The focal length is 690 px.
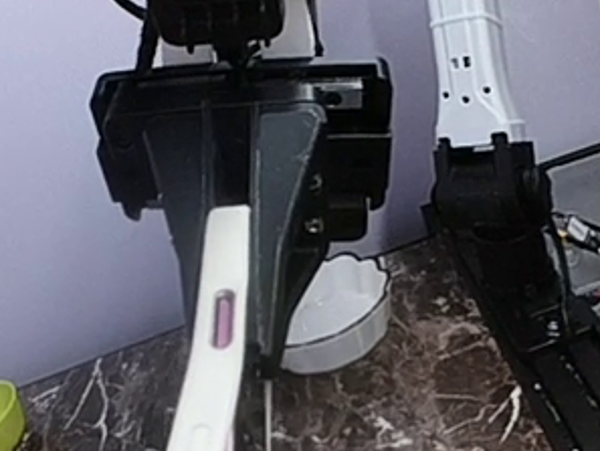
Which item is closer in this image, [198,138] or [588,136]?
[198,138]

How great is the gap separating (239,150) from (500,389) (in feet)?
1.224

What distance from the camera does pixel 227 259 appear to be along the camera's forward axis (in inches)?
6.77

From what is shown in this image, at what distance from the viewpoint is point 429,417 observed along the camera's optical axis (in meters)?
0.507

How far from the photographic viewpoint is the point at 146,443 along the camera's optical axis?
602mm

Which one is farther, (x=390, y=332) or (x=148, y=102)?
(x=390, y=332)

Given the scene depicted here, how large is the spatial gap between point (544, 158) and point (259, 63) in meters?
0.656

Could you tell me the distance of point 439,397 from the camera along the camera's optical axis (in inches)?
20.60

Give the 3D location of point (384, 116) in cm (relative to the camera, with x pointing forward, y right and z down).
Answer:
(23.1, 2.8, -3.7)

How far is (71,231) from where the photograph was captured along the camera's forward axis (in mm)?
791

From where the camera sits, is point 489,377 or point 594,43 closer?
point 489,377

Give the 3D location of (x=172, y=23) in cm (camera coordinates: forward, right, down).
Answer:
(18.1, -3.4, -5.5)

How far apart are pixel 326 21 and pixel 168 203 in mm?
559

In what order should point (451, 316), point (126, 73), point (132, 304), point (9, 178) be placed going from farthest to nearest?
point (132, 304)
point (9, 178)
point (451, 316)
point (126, 73)

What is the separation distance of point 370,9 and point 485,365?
38.9 centimetres

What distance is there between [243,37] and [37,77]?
0.600 meters

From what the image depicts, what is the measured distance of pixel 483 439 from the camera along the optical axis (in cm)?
46.8

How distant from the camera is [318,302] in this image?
2.058ft

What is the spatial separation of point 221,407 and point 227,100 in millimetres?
112

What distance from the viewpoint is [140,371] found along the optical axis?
71.4 cm

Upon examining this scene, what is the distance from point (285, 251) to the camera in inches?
7.56

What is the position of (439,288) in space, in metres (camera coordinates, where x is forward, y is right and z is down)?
(0.657, 0.134, 0.059)

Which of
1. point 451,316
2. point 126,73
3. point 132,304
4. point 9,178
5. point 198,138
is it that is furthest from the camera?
point 132,304
